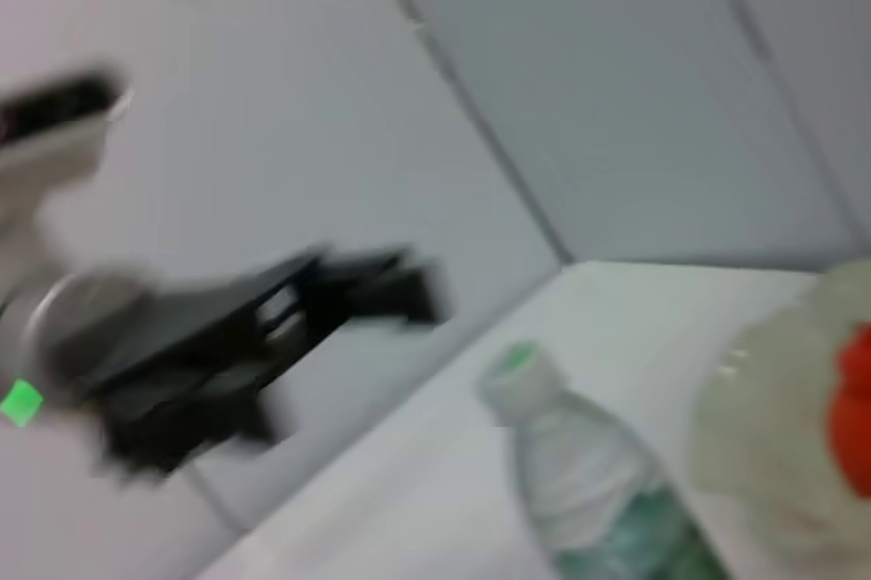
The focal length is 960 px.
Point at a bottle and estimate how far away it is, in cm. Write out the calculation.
Position in the image: (608, 517)
Edge pixels: (527, 519), (646, 446)
Span in the image = √((646 - 527)² + (519 - 446)²) = 140 px
True span ≈ 5.5 cm
Distance from the camera = focal length × true span / span in the image = 960 × 5.5 / 140 = 37.7 cm
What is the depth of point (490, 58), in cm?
89.1
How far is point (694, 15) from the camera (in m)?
0.649
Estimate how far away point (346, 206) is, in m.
0.925
